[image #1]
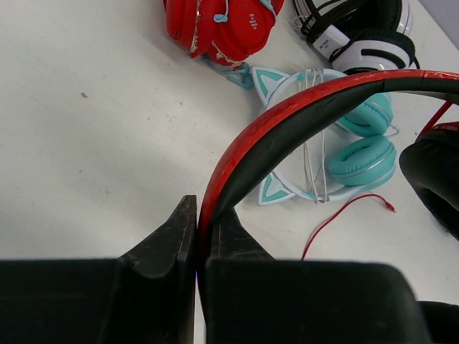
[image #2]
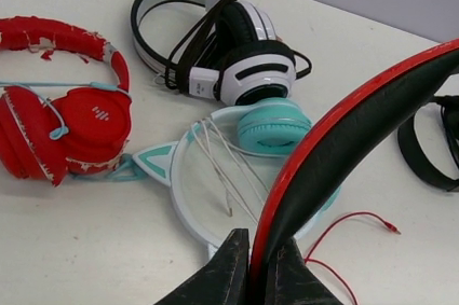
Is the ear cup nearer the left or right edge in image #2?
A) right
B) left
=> B
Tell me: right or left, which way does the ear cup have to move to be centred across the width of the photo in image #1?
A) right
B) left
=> B
